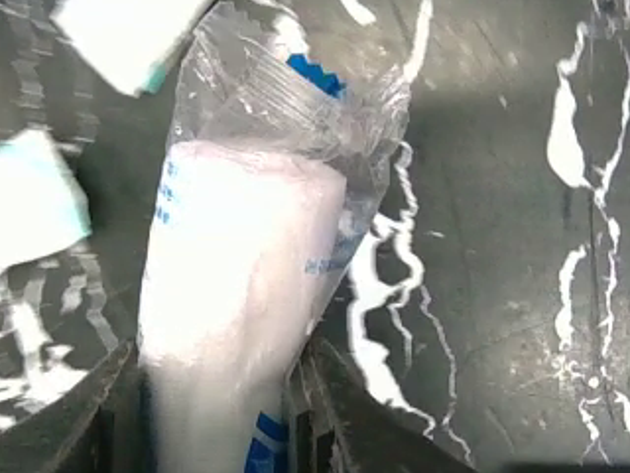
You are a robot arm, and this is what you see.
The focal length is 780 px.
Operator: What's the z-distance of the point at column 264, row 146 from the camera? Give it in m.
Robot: 0.135 metres
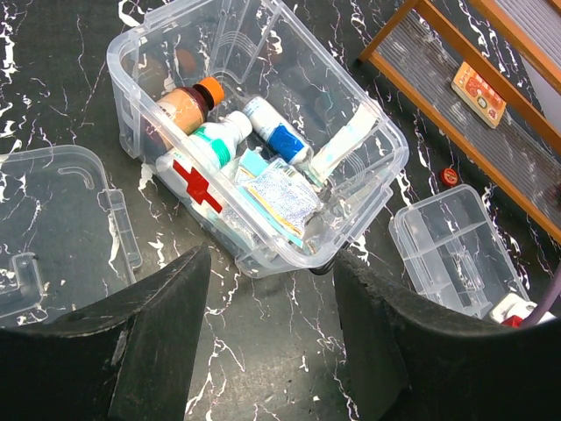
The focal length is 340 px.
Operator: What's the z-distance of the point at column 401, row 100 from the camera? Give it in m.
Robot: 0.502 metres
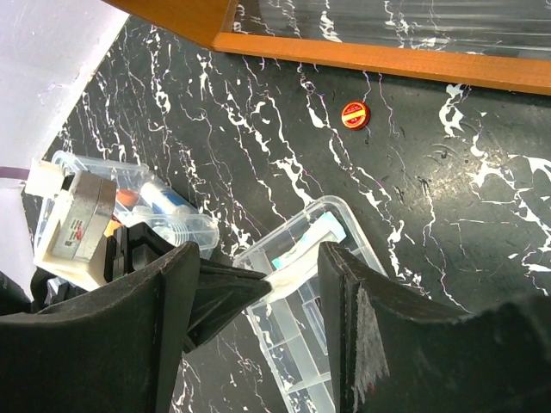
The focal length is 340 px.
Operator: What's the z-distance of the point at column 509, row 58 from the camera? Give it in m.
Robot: 0.229 metres
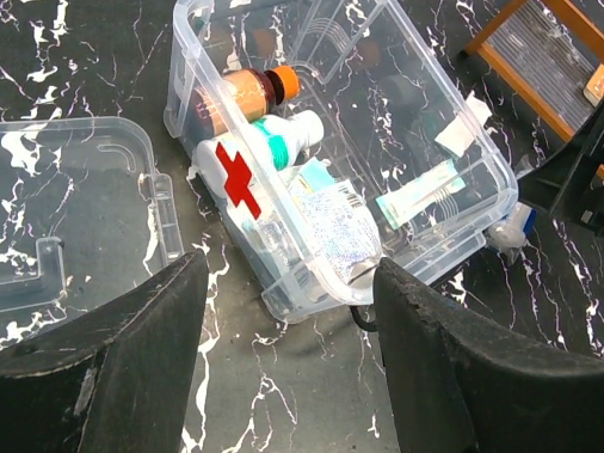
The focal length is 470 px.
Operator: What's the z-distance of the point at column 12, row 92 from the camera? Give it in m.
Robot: 0.340 metres
